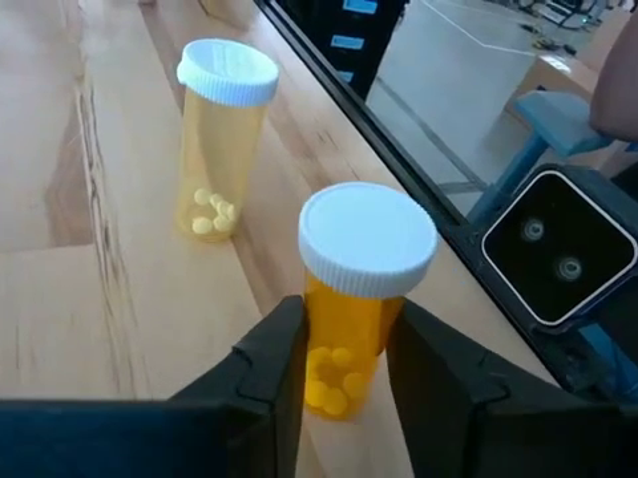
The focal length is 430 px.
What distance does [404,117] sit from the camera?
95.43 inches

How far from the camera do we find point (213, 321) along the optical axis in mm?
129

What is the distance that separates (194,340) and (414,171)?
0.150m

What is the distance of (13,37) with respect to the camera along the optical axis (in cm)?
20.9

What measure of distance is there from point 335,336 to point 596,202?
104 mm

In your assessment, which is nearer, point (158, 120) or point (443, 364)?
point (443, 364)

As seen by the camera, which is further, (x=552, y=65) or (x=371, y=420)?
(x=552, y=65)

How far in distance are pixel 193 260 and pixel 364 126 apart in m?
0.144

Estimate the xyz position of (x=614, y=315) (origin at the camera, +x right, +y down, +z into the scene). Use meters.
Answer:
(0.099, 0.026, 0.144)

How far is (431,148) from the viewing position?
226.1 cm

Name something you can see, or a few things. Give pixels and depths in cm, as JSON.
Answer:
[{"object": "yellowish bottle", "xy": [221, 148], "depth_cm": 12.7}, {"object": "white cap", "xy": [367, 239], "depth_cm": 7.9}, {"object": "orange medicine bottle", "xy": [354, 333], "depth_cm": 8.9}]

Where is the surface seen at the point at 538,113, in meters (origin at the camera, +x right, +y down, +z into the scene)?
(0.300, -0.171, 0.589)

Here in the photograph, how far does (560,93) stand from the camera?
0.622 meters

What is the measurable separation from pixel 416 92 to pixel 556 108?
230.1 centimetres

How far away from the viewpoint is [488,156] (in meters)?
2.405

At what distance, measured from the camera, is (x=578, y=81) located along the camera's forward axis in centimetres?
222.6

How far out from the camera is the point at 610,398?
15.0 centimetres

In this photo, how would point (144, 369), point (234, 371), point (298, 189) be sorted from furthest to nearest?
point (298, 189)
point (144, 369)
point (234, 371)
